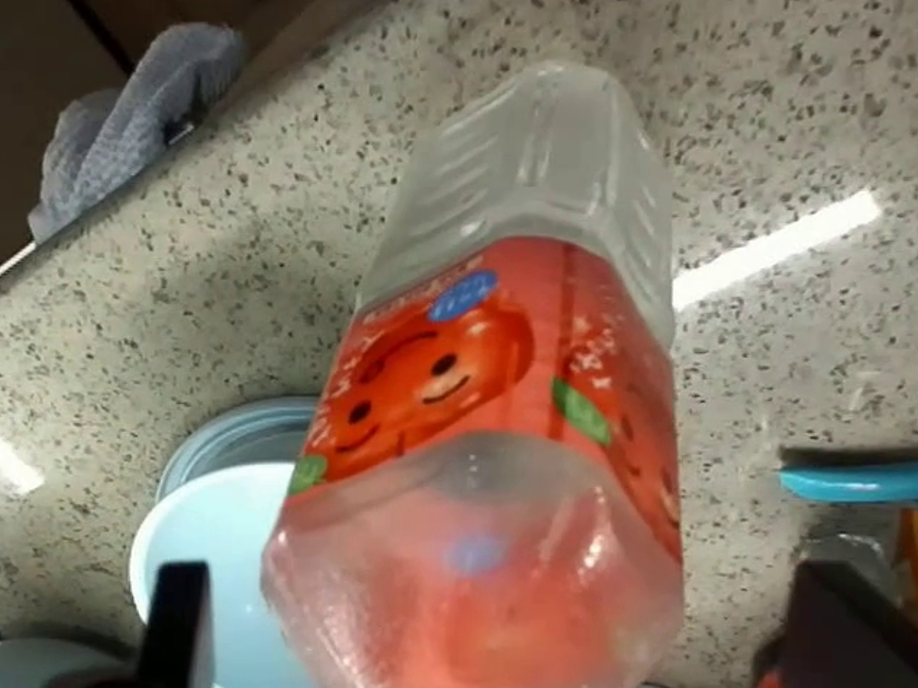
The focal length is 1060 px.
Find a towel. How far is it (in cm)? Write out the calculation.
Pixel: (118, 125)
Opposite edges: (40, 189), (236, 34)
Span in the image = sqrt((236 - 40)**2 + (189 - 34)**2) = 250 px
True span ~ 13.8 cm
Depth = focal length * true span / span in the image = 1060 * 13.8 / 250 = 58.5 cm
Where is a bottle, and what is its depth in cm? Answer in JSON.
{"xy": [471, 555], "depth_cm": 21.3}
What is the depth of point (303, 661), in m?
0.244
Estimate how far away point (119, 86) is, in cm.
120.6
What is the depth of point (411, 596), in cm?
21.7
